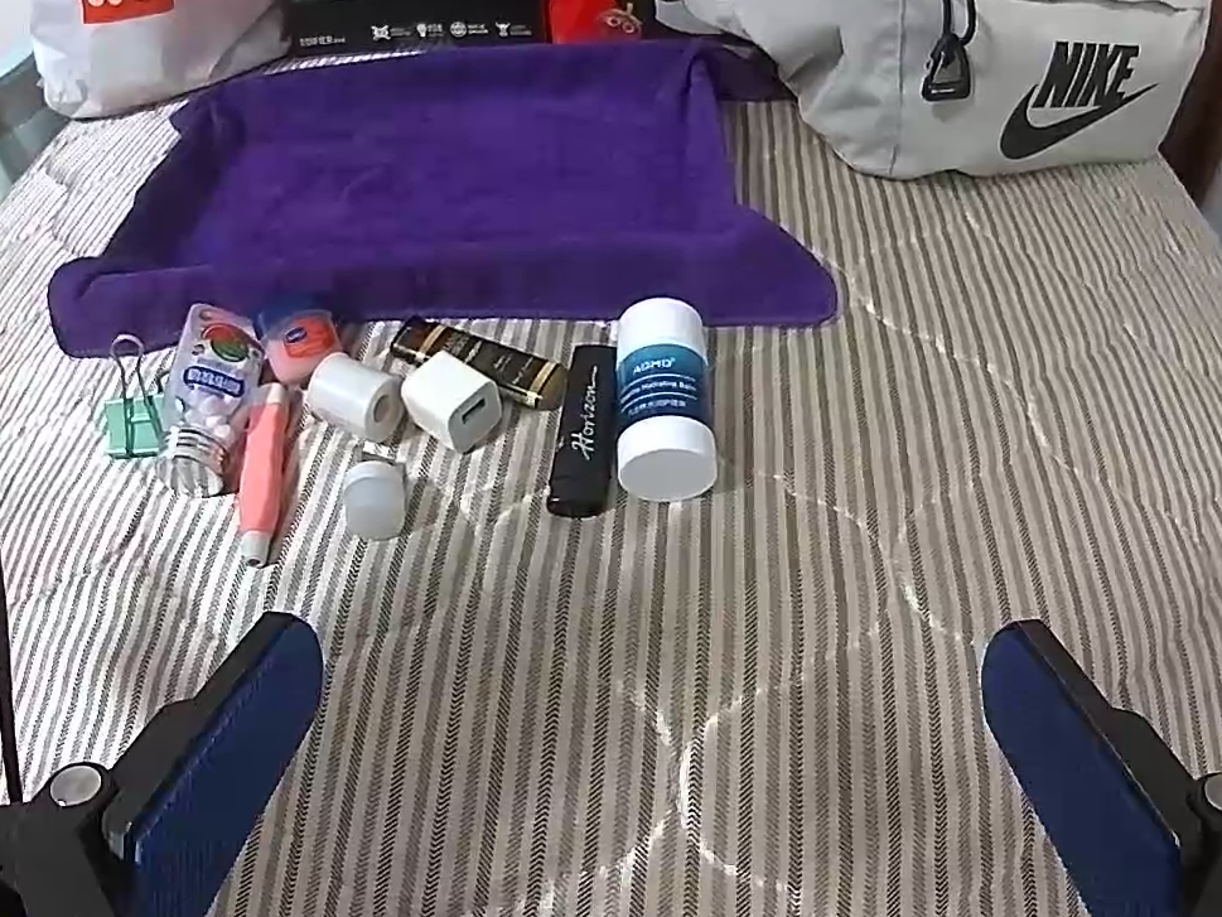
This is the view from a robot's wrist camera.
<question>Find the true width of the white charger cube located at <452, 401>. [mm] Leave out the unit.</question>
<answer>41</answer>
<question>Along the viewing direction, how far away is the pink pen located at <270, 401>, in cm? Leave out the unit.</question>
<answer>30.6</answer>
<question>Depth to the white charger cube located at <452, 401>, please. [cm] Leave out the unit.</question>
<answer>29.1</answer>
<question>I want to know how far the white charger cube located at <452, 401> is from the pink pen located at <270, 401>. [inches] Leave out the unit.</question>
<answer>3.5</answer>
